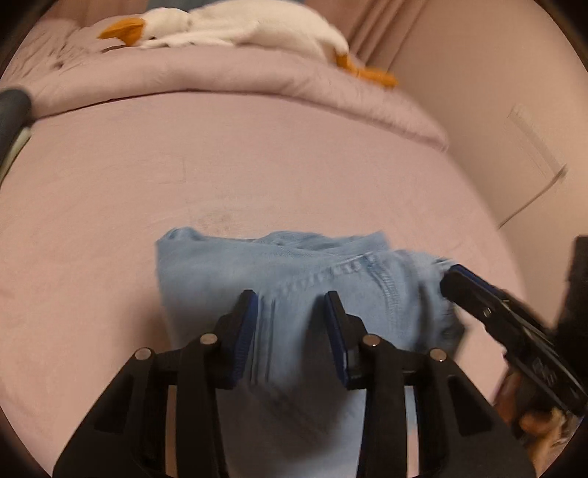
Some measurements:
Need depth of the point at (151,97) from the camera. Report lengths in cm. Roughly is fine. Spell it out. twenty-six centimetres
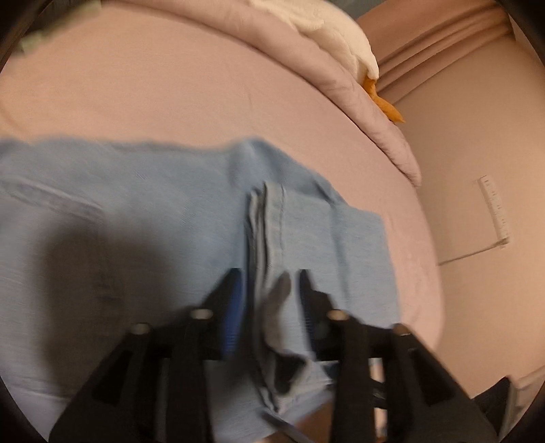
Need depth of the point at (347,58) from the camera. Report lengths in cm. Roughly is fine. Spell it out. forty-six centimetres
